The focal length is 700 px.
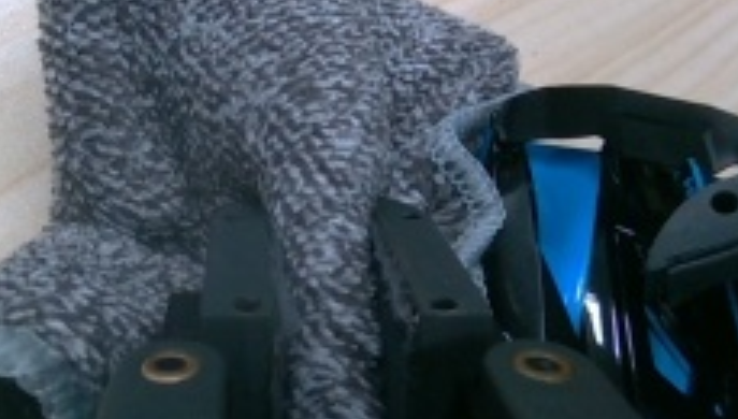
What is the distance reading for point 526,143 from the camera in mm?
110

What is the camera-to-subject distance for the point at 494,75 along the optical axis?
0.114 m

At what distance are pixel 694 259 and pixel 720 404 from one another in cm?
2.1

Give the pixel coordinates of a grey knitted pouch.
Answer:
(211,69)

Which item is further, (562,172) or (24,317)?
(562,172)

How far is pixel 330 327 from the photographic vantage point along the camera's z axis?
0.078 meters

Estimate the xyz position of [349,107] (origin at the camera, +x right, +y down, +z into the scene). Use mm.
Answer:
(-3, -13, 88)

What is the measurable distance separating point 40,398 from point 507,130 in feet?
0.245

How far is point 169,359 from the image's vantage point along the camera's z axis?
6.5cm

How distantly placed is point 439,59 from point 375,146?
0.084 feet

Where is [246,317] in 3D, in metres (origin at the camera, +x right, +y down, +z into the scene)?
(-0.012, 0.011, 0.069)

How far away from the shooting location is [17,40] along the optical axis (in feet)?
0.447

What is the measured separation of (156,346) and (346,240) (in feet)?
0.086

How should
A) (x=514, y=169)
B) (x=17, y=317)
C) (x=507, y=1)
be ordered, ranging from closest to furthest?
1. (x=17, y=317)
2. (x=514, y=169)
3. (x=507, y=1)

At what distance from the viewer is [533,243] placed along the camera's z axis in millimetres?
109

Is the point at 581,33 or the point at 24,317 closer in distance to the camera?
the point at 24,317

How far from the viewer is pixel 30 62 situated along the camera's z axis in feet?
0.441

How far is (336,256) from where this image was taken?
81mm
